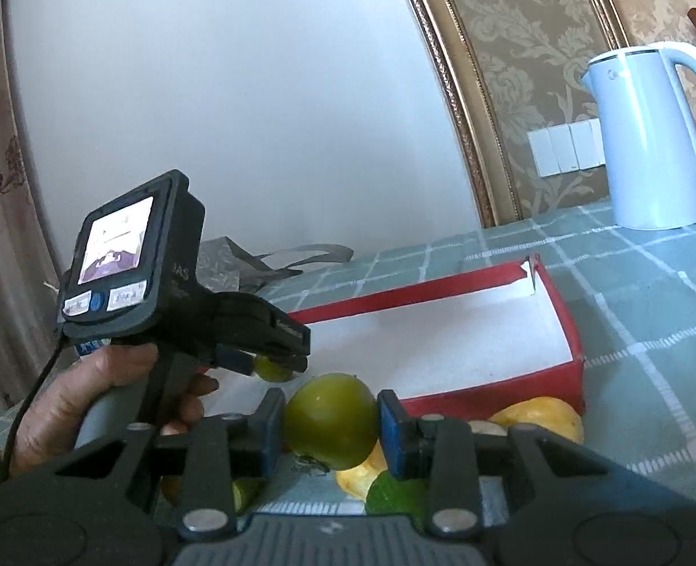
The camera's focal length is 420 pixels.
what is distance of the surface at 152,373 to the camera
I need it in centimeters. 20.5
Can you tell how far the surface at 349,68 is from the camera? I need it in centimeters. 82.7
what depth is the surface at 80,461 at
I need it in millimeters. 68
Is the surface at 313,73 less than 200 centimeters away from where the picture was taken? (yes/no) yes
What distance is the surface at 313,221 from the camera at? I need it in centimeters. 94.0
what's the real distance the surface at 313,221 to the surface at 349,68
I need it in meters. 0.350
